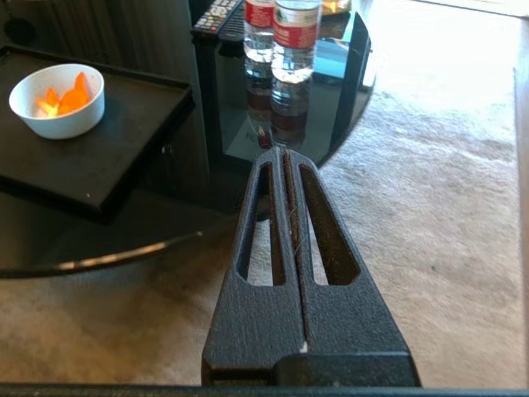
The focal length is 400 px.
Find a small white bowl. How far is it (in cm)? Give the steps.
Position in the image: (62, 127)
Opposite edges: (9, 101), (104, 101)
Apparent size = 104 - 9 = 95 px
Actual size ≈ 12.5 cm
Distance from the camera = focal length · actual size / apparent size = 400 · 12.5 / 95 = 52.6 cm
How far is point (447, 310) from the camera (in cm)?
83.8
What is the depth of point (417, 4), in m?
1.731
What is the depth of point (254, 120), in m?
0.572
